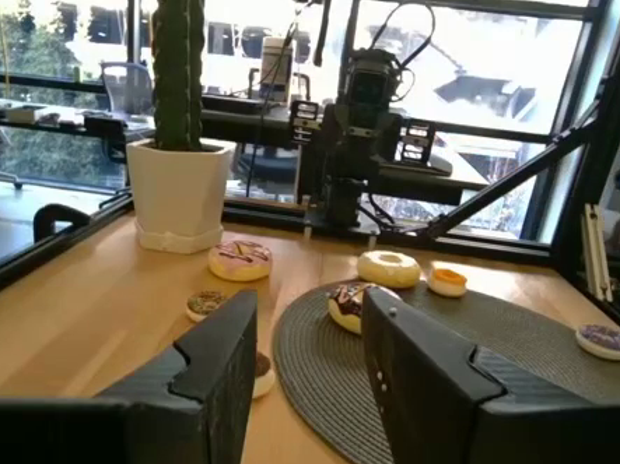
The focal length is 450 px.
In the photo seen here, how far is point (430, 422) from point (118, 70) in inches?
93.43

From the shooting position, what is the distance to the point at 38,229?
23.36 inches

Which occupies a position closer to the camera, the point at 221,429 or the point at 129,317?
the point at 221,429

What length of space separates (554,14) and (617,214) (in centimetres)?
202.8

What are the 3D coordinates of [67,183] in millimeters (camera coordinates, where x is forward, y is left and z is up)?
(2696, 1511, 301)

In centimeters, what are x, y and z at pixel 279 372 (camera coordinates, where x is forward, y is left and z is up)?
(40.4, 2.8, -12.5)

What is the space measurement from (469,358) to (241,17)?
2582mm

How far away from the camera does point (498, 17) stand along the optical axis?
241.3 cm

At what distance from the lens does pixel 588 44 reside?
7.598 ft

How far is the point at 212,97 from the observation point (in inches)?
42.90

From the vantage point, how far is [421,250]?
31.00 inches

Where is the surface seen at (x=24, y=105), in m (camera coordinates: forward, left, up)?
(1.587, 1.062, 0.471)

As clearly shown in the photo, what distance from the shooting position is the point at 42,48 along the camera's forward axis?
257.4 cm

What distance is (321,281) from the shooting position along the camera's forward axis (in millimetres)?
606

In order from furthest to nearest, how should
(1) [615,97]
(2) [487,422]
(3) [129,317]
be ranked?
(1) [615,97] > (3) [129,317] > (2) [487,422]

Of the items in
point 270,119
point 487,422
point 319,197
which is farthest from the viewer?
point 270,119

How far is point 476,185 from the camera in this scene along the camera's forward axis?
896 millimetres

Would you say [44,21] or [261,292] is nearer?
[261,292]

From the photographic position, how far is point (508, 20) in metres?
2.410

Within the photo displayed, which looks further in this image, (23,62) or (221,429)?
(23,62)

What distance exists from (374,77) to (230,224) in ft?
1.138

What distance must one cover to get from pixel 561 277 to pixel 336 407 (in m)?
0.547

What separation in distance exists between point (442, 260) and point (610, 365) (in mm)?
292
